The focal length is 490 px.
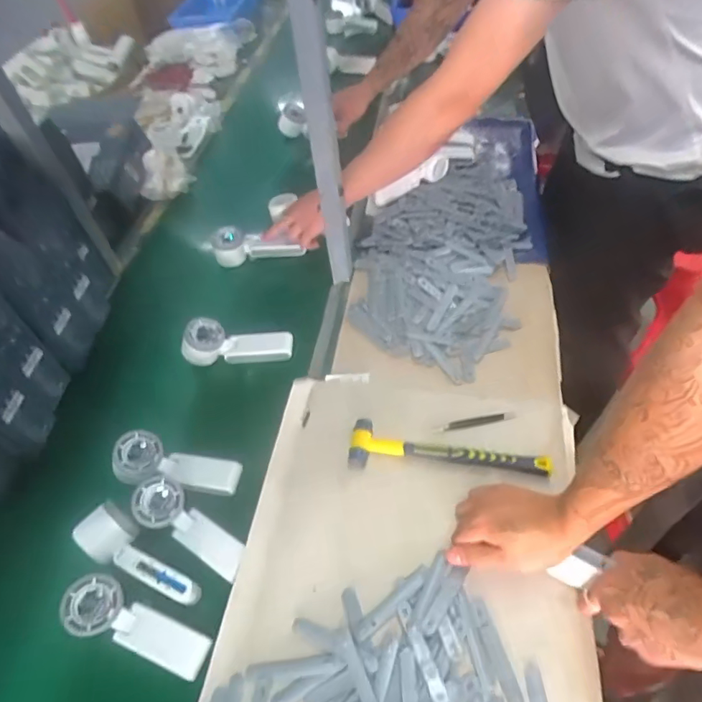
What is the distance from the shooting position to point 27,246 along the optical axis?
0.699 metres

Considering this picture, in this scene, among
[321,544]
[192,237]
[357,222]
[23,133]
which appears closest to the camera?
[321,544]

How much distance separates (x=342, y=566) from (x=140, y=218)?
2.708ft

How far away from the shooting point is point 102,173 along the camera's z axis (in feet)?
3.200

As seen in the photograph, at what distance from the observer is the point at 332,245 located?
854 mm

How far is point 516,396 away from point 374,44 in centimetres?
131.5

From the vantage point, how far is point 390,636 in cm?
50.9

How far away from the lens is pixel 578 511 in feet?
1.519

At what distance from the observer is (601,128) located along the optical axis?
0.801m

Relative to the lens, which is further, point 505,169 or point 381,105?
point 381,105

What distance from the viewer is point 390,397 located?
684 millimetres

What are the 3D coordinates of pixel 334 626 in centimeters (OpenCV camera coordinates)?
(-1.7, 29.4, 52.5)

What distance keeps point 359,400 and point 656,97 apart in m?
0.601

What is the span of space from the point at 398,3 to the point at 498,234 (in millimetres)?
1019

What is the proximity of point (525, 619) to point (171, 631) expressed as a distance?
0.381 metres

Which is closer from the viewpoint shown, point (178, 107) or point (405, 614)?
point (405, 614)

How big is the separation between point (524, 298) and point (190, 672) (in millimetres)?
673

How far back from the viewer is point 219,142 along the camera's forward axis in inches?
48.40

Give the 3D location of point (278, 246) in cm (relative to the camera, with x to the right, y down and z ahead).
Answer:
(-13.5, -19.4, 91.6)

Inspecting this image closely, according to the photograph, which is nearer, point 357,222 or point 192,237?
point 357,222

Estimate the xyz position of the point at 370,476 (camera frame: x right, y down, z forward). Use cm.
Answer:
(2.4, 15.7, 61.4)

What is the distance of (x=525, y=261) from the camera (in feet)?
2.764

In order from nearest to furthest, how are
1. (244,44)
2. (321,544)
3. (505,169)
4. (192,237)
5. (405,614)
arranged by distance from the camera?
(405,614) < (321,544) < (505,169) < (192,237) < (244,44)
